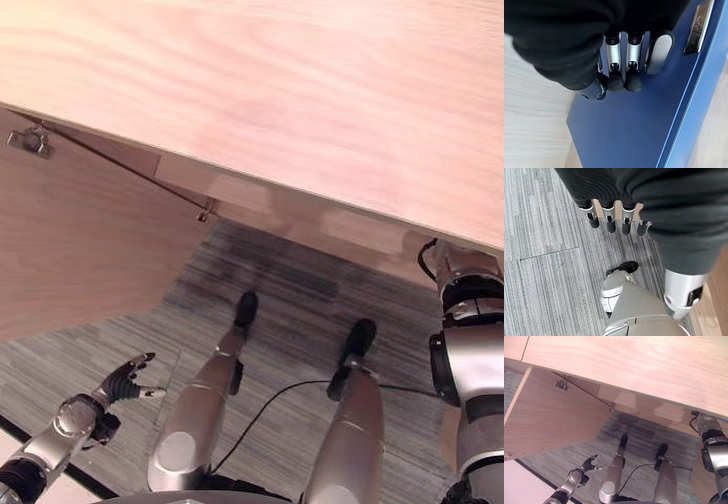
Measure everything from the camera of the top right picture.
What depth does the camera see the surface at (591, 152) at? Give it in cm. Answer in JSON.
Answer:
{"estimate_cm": 16.8}
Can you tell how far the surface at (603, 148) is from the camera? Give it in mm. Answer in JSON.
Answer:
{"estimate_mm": 145}
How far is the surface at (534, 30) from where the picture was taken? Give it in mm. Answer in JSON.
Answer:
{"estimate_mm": 39}
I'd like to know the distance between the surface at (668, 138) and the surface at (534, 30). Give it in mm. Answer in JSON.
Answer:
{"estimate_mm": 102}
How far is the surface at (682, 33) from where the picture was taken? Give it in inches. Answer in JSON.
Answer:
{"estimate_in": 3.5}
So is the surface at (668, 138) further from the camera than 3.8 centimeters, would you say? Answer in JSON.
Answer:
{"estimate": true}
